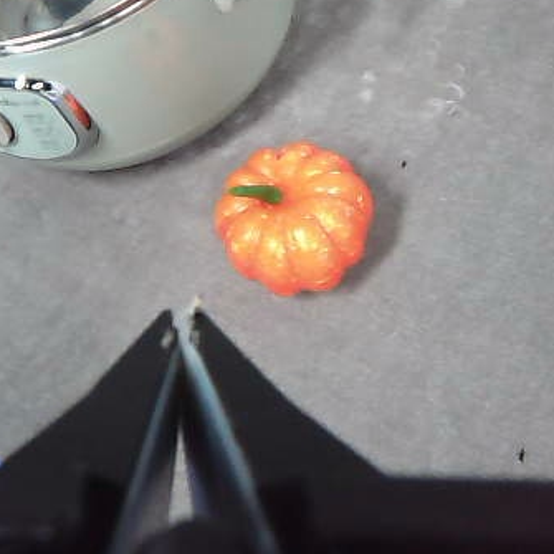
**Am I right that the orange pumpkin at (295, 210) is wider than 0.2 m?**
No.

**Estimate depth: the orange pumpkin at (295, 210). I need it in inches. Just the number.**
15.0

